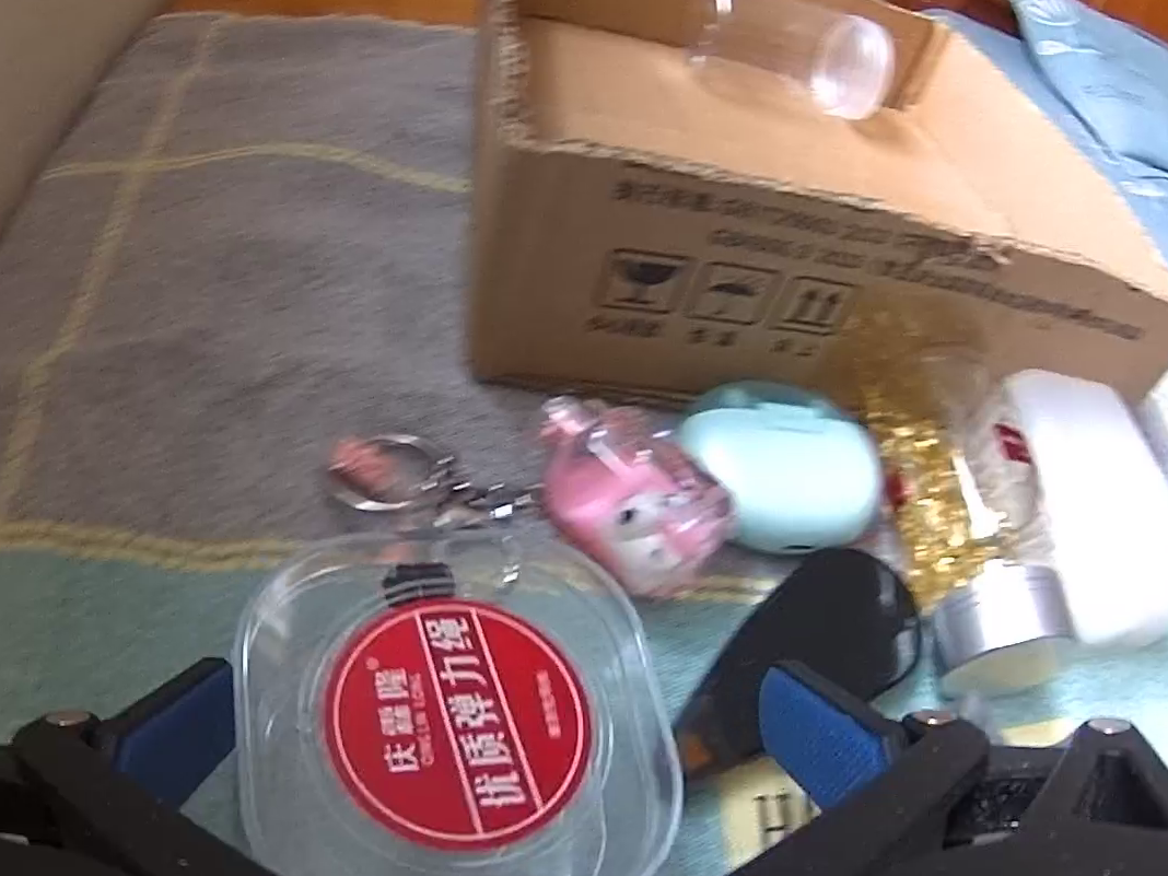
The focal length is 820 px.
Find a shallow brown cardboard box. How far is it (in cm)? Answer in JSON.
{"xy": [674, 231], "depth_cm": 17.9}
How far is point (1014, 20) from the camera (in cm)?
102.3
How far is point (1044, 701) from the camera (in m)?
0.192
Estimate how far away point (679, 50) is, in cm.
36.6
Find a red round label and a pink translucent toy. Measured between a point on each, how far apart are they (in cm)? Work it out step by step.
Red round label: at (455, 714), depth: about 11.8 cm
Pink translucent toy: at (625, 497), depth: about 18.1 cm
Offset across the image: about 4.6 cm
Depth offset = 18.1 - 11.8 = 6.3 cm
Distance = sqrt(offset across the image^2 + depth offset^2) = sqrt(4.6^2 + 6.3^2) = 7.8 cm
